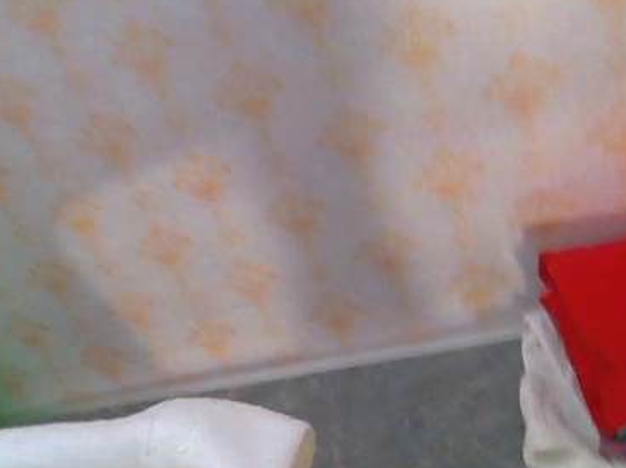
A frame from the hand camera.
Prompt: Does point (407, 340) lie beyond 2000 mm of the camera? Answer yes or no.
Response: No.

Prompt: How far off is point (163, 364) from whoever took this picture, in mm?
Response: 758 mm.

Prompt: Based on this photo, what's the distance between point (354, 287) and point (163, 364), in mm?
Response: 250 mm.

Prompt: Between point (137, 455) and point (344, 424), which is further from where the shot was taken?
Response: Point (344, 424).

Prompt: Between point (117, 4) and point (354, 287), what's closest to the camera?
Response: Point (117, 4).

